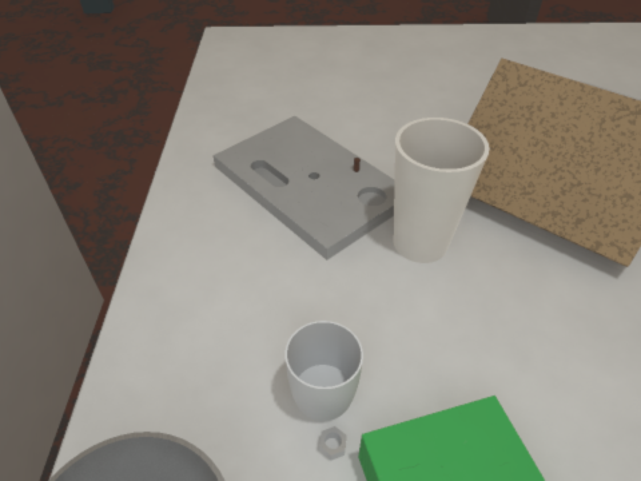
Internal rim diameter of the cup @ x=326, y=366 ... 1.8 in
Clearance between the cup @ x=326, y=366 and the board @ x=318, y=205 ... 3.8 in
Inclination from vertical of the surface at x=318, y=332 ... 1°
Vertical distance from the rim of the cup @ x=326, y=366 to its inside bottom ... 1.8 in
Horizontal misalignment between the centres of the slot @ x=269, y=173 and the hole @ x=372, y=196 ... 4.0 in
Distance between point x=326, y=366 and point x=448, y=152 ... 7.5 in
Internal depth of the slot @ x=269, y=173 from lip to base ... 0.4 in
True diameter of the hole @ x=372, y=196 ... 1.0 in
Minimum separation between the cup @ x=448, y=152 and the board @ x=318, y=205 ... 0.5 in
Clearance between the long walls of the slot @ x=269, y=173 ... 0.7 in
